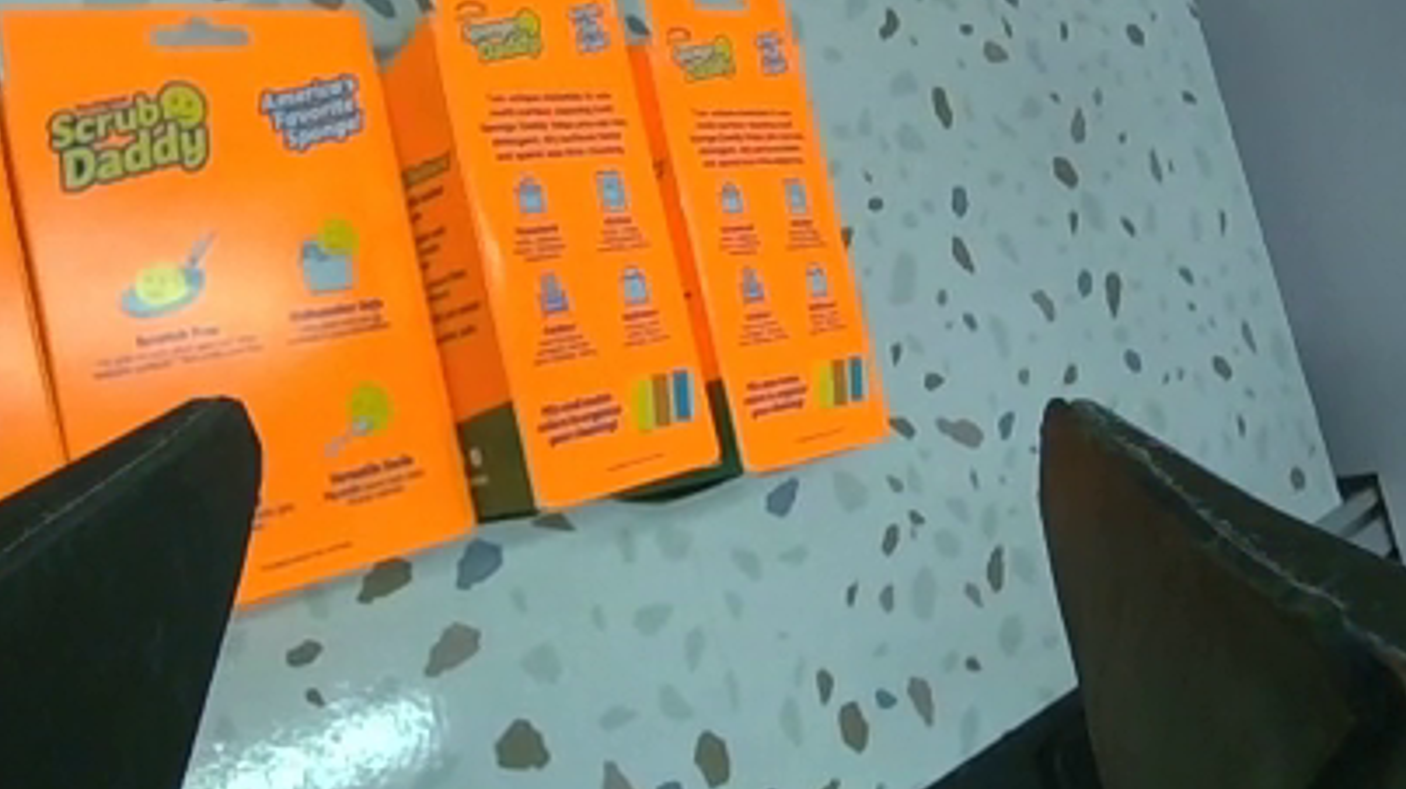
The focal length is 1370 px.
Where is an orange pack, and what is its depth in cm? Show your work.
Position in the image: (200, 158)
Endpoints: (170, 11), (292, 588)
Span in the image = sqrt((292 - 170)^2 + (588 - 11)^2) = 590 px
True span ≈ 15.0 cm
Depth = focal length * true span / span in the image = 1370 * 15.0 / 590 = 34.8 cm
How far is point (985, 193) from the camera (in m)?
0.650
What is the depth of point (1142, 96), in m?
0.778
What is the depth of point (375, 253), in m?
0.373
